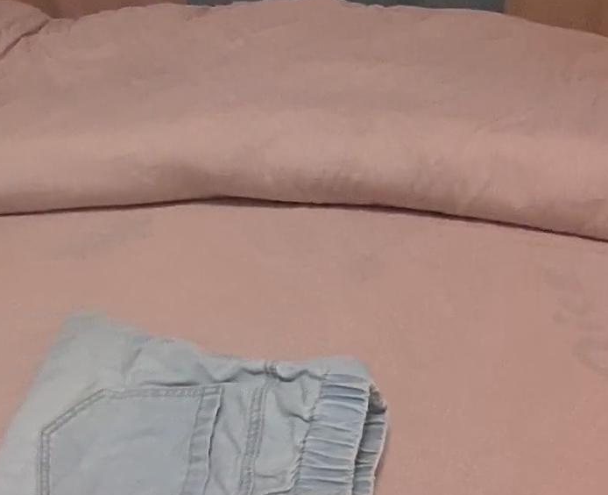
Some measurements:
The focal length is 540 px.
- How far is pixel (471, 4) from me, looking through this camera?
- The camera is separated from pixel (471, 4) by 1.206 m.
- What is the depth value of the pants located at (199, 464)?
- The distance between the camera and the pants located at (199, 464) comes out to 0.296 m.
- Estimate the camera's range to pixel (557, 104).
- Pixel (557, 104) has a depth from the camera of 0.664 m.
- the depth at pixel (14, 3)?
- The camera sees pixel (14, 3) at a depth of 1.167 m.
- distance from pixel (557, 104) to the pants located at (199, 464)?
- The vector from pixel (557, 104) to the pants located at (199, 464) has a length of 0.639 m.
- Camera distance of pixel (397, 66)?
- In this image, the depth of pixel (397, 66) is roughly 0.792 m.
- camera distance: pixel (466, 393) less than pixel (306, 426)? Reply YES or NO.
- NO
